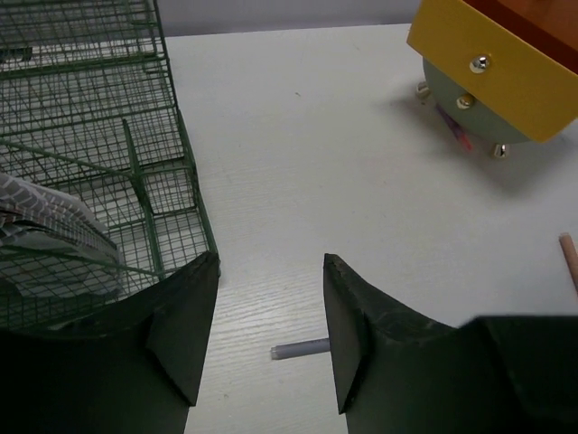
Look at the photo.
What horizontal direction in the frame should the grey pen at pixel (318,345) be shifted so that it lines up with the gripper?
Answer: left
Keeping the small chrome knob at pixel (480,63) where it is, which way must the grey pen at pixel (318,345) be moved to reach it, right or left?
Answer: right
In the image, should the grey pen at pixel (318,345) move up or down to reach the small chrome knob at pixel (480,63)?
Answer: up
